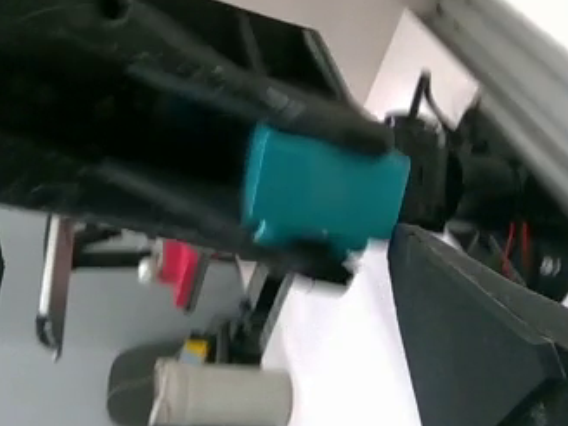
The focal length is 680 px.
1. When you look at this picture and think about how far things are from the camera, which would you say is nearer, the spot at <504, 319> or the spot at <212, 400>?
1. the spot at <504, 319>
2. the spot at <212, 400>
1.
2. Give me the range from the camera to the spot at <387, 219>.
1. 3.1 in
2. 0.9 in
3. 1.7 in
4. 5.7 in
4.
3. Identify the one closer to the camera: the spot at <445, 64> or the spot at <23, 312>.
1. the spot at <445, 64>
2. the spot at <23, 312>
1.
